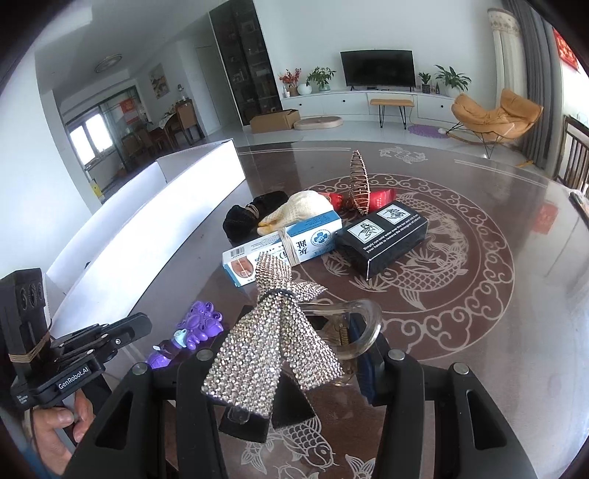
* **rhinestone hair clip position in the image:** (272, 346)
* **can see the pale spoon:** no
